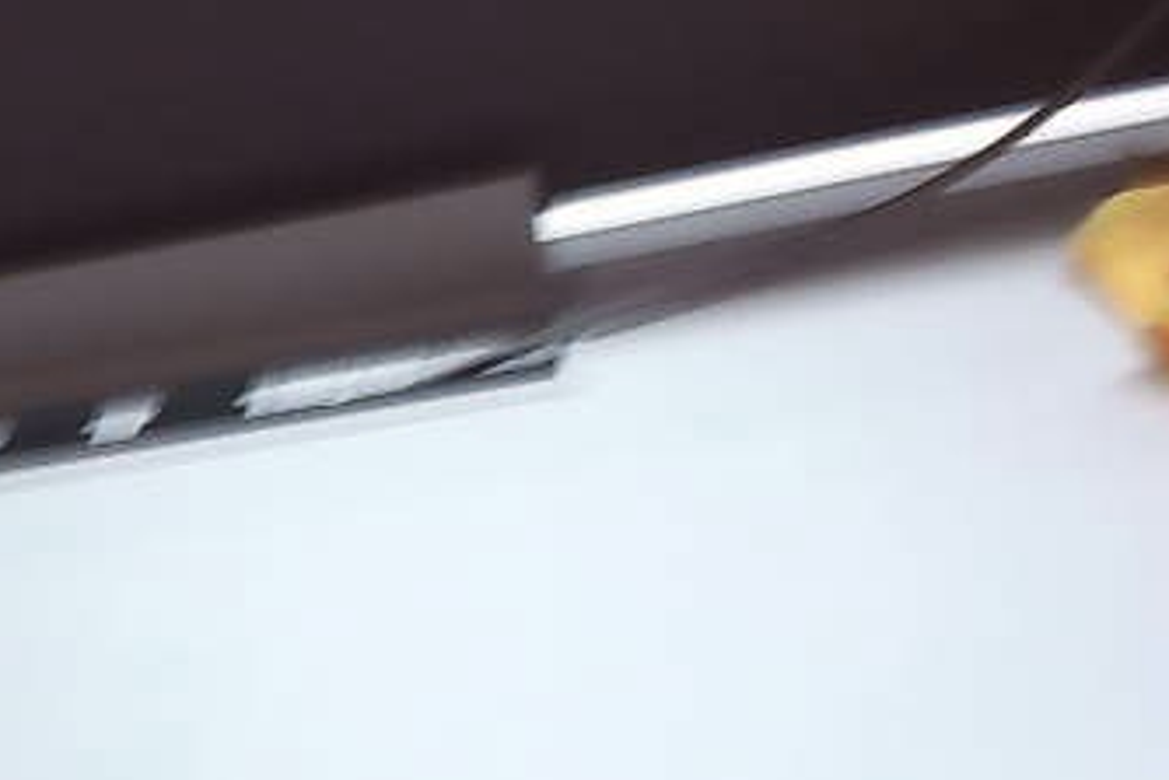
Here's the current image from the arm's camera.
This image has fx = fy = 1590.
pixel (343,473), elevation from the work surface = 0 centimeters.
